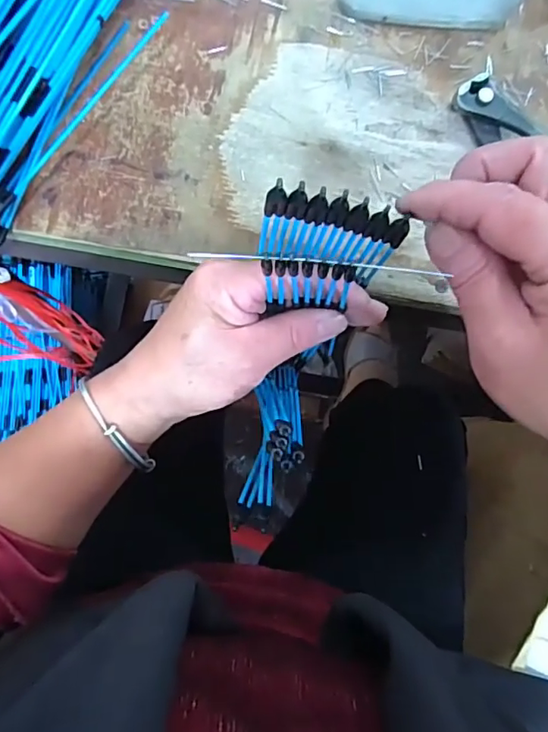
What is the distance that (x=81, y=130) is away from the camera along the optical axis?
0.324 m

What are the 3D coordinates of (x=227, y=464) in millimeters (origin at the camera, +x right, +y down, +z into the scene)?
(-96, 202, 1083)

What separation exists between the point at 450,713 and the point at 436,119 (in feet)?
1.084

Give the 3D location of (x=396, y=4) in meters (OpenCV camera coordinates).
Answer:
(0.078, -0.233, 0.347)

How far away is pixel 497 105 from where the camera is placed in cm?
34.3

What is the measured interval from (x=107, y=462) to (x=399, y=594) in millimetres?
282

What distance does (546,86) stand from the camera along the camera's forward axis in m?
0.365

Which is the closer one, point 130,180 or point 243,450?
point 130,180

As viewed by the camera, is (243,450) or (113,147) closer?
(113,147)

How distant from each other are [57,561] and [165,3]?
34.7 cm

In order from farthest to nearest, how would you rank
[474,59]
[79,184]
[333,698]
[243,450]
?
[243,450] > [474,59] > [79,184] > [333,698]

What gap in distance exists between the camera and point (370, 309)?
0.272 metres

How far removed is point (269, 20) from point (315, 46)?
3.4cm

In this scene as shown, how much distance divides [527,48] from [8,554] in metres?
0.441

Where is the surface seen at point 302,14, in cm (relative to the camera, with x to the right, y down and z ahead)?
(1.8, -23.2, 35.4)

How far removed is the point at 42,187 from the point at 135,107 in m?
0.077

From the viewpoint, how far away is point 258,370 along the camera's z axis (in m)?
0.251

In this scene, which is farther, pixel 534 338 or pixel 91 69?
pixel 91 69

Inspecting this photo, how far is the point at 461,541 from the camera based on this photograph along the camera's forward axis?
46.1 centimetres

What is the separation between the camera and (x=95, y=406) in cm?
25.4

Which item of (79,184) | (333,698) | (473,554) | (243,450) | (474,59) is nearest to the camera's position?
(333,698)

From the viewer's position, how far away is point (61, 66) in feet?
0.963

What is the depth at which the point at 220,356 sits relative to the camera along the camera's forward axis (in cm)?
24.3
